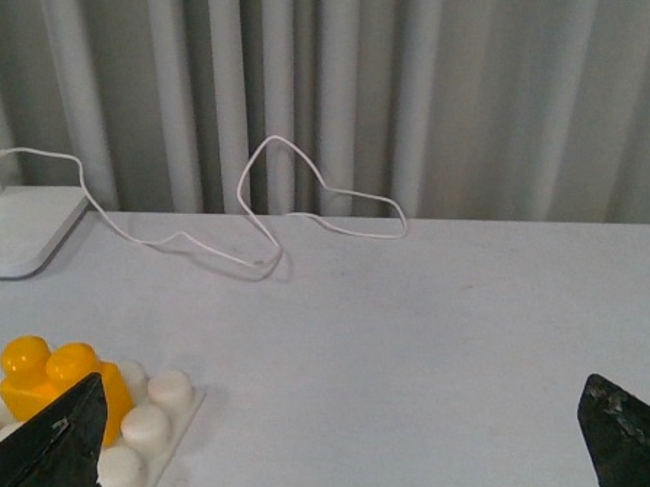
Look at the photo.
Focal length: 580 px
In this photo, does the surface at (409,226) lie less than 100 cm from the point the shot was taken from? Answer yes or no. Yes
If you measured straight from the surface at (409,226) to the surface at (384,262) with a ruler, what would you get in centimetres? Close to 7.7 cm.
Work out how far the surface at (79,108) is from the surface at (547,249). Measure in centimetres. Estimated: 47.2 cm.
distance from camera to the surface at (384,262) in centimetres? Roughly 51.4 cm.
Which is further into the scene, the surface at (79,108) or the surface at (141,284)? I'd go with the surface at (79,108).
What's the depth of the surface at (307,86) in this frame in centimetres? 56.4 cm from the camera.
